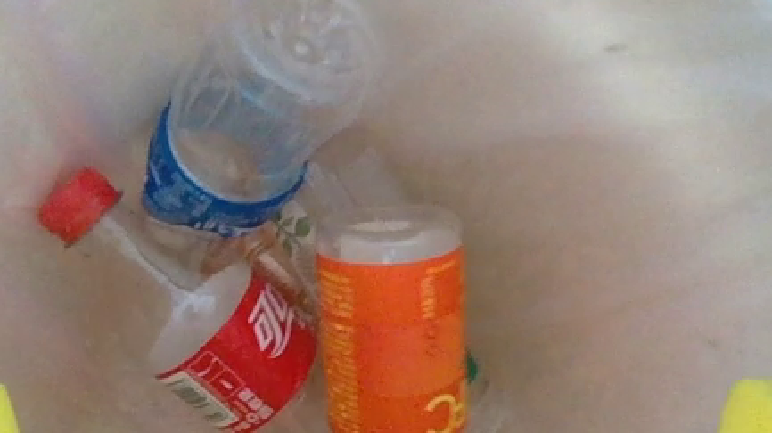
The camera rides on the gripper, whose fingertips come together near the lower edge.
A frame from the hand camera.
Distance the end effector must still advance to draw even with the blue label @ (175, 200) in cm? A rough figure will do. Spell it out.
=> nineteen centimetres
Say whether the arm needs to shift left or right to align with the bin @ (642, 138).
=> right
How far past the fingertips, in the pointing direction, is the bin @ (642, 138) in cm? A rough figure will do. Spell it out.
=> twelve centimetres
